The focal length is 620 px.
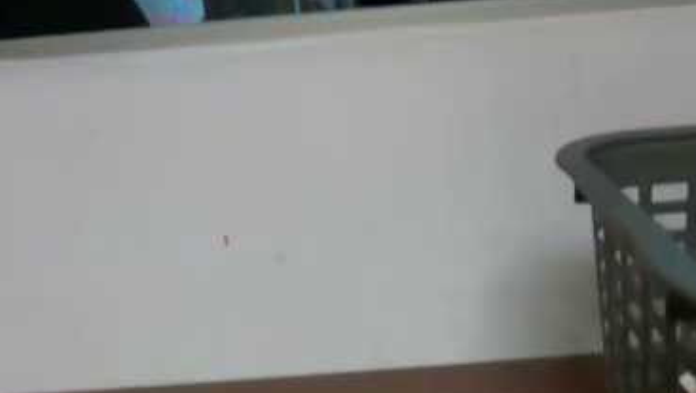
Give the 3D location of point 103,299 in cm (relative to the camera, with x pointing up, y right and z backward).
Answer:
(-11.0, -25.6, -68.1)

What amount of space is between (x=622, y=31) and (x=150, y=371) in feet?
1.985

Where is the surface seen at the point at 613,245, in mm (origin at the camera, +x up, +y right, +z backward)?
(-28, 154, -340)

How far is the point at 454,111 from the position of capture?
1.930 ft

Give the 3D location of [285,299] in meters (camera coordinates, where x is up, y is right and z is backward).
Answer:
(-0.109, -0.064, -0.662)

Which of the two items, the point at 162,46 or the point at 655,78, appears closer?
the point at 655,78

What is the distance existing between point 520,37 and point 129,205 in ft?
1.361

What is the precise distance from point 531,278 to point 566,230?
6.2 cm

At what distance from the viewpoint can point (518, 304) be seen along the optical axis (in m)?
0.637

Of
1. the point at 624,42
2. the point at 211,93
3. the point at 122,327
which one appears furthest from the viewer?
the point at 122,327

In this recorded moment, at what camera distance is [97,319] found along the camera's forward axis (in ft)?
2.261

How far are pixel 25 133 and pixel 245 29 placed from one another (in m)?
0.236

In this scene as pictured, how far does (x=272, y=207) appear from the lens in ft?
2.078

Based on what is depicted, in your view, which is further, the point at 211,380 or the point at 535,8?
the point at 211,380

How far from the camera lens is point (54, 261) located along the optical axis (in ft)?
2.208

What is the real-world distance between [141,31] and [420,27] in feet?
0.876

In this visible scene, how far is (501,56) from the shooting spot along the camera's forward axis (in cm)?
57.0

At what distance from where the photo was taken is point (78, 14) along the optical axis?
0.649m

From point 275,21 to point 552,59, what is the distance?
26.4cm

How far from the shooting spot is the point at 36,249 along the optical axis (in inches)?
26.43

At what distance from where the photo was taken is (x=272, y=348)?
68.1 centimetres

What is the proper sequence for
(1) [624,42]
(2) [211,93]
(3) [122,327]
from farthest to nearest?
(3) [122,327] > (2) [211,93] > (1) [624,42]

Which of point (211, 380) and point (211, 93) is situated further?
point (211, 380)
